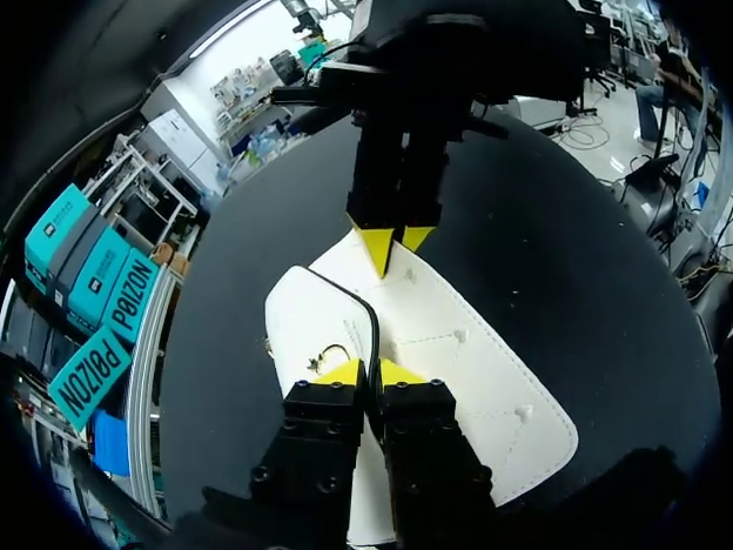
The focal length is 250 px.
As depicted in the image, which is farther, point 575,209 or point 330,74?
point 575,209

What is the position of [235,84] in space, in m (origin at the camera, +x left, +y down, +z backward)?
(2.571, -3.699, -3.255)

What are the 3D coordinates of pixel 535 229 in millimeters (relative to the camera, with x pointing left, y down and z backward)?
(-140, -37, -170)

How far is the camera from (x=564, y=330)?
0.124m

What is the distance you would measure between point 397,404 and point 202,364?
0.319 metres

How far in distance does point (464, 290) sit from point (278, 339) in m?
0.140

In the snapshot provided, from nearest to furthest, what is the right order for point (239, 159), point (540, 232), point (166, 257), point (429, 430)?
point (429, 430) < point (540, 232) < point (166, 257) < point (239, 159)

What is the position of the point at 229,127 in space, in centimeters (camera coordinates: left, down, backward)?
(261.8, -279.1, -359.4)

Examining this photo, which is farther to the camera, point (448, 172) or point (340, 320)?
point (448, 172)

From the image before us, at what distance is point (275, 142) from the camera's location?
321.2 cm

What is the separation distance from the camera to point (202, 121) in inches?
129.21

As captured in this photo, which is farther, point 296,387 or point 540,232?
point 540,232

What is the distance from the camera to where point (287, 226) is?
0.344m

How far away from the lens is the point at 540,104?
3.352ft

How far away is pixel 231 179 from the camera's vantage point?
139.15 inches

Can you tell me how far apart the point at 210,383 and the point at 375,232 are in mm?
279

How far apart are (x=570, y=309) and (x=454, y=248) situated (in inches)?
4.26

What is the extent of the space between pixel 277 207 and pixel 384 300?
33.0cm

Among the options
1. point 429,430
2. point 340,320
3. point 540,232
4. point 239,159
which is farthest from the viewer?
point 239,159

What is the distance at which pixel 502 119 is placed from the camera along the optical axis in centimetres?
26.7

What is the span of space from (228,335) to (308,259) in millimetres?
146

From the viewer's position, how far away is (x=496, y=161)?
0.754 feet

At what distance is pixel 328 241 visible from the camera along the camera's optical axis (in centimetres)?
27.8
